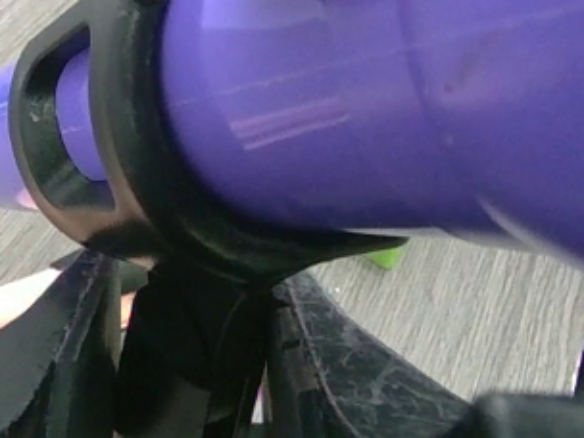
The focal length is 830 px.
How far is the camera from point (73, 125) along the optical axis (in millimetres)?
99

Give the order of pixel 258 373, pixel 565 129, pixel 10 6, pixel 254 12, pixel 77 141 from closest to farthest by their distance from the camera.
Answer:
pixel 565 129
pixel 254 12
pixel 77 141
pixel 258 373
pixel 10 6

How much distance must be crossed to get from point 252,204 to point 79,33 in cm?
3.1

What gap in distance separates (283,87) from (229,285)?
3.8cm

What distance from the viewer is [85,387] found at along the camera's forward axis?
0.10 m

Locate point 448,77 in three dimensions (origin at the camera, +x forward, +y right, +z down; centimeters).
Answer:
(6.3, 1.1, -1.1)

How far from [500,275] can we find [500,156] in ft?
1.15

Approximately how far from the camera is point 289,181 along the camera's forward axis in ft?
0.27

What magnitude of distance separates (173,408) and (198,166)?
4.2cm

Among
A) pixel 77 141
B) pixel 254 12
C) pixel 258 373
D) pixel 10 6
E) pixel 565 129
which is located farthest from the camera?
pixel 10 6

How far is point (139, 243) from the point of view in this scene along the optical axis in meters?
0.10

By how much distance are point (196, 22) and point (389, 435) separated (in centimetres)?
4.4

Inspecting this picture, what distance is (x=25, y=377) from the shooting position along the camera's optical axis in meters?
0.09

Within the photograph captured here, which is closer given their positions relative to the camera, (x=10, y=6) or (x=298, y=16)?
(x=298, y=16)

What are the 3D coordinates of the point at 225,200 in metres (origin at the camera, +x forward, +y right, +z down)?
(0.093, -0.008, -0.002)

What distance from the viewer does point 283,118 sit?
0.258ft

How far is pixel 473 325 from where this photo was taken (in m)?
0.38

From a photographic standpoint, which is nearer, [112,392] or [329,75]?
[329,75]

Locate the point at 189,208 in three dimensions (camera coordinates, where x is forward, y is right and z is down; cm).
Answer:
(9.3, -1.2, -0.1)

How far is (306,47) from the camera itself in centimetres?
7.5

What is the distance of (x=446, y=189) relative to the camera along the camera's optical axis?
2.77 inches

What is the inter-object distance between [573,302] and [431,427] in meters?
0.35
